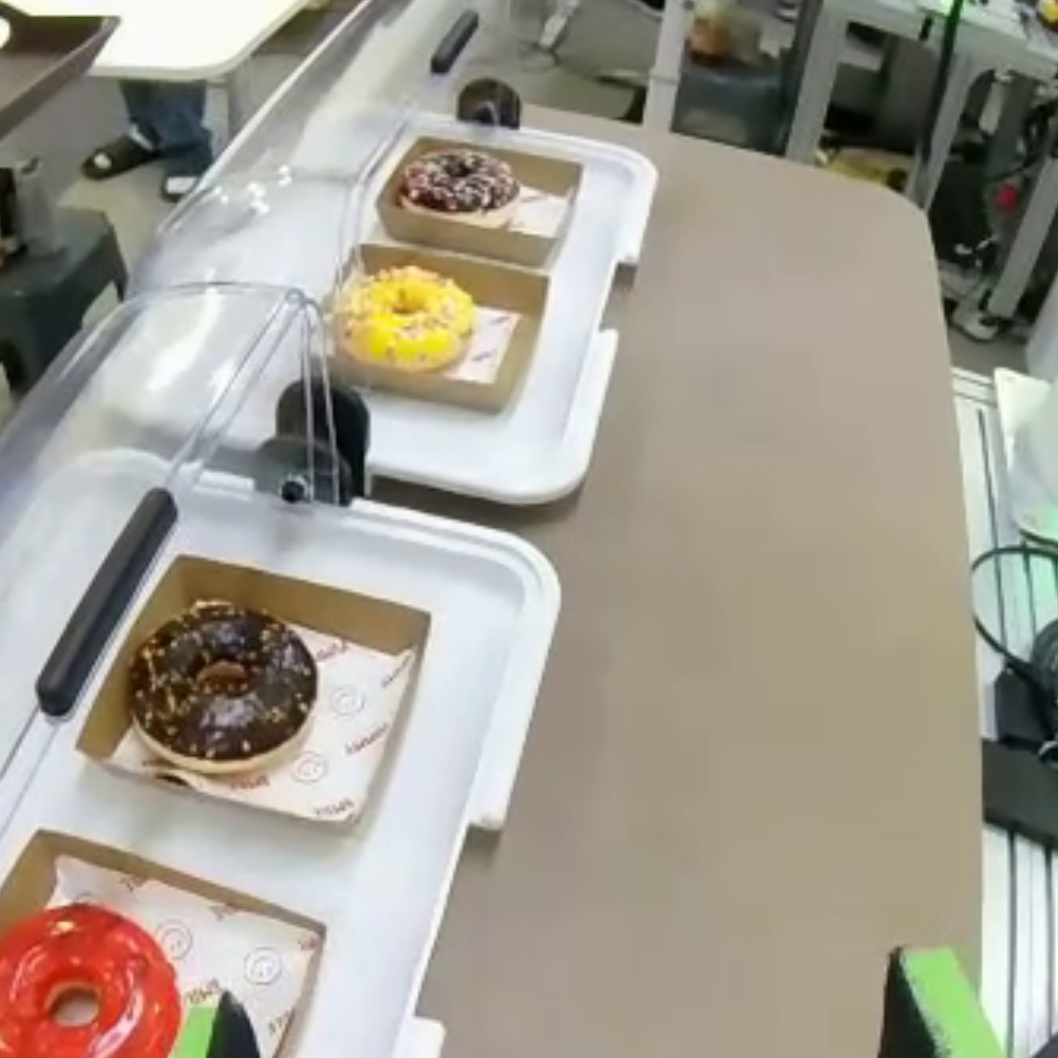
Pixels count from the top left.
Question: How much jaw opening does the chocolate donut at (x=223, y=688) require? Use inches. Format: JSON
Answer: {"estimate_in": 4}

Question: What is the distance between the camera and the chocolate donut at (x=223, y=688)? Use inches. Format: JSON
Answer: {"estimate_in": 21}

Question: Determine the distance from the chocolate donut at (x=223, y=688) to the brown cardboard box at (x=23, y=894). Use inches. Format: JSON
Answer: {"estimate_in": 5}

Question: Say the depth of the brown cardboard box at (x=23, y=894). Use inches. Format: JSON
Answer: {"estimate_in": 19}

